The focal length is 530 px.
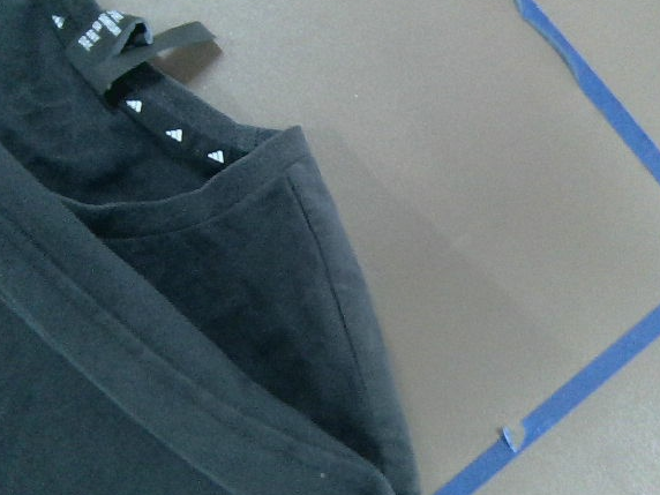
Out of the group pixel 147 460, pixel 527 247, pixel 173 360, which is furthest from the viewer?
pixel 527 247

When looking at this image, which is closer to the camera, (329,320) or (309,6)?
(329,320)

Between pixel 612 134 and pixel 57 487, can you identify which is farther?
pixel 612 134

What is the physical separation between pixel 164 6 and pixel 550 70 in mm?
178

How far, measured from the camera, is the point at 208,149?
225mm

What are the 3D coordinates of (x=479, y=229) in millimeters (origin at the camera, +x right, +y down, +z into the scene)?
(66, -8, 234)

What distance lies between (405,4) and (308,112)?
0.223ft

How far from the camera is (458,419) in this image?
0.741 feet

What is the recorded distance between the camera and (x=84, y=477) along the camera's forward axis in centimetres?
21.2

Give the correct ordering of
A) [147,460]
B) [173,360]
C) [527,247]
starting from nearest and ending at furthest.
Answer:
1. [173,360]
2. [147,460]
3. [527,247]

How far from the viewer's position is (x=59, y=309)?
0.194 m

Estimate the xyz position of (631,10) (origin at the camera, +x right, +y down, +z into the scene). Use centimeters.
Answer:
(14.0, -11.0, 24.4)

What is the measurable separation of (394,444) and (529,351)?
0.074 m

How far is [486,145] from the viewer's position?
0.237 metres

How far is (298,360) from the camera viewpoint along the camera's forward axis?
213 mm

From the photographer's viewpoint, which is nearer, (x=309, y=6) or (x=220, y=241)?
(x=220, y=241)

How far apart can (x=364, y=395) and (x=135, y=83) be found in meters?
0.162

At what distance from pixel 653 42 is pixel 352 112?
144 mm

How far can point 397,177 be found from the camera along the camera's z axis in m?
0.236

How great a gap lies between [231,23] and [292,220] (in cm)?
9.8

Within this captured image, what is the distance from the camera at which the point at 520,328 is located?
230mm

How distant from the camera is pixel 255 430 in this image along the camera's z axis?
185 millimetres

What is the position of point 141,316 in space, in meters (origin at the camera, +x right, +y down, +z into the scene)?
(-0.068, 0.025, 0.193)
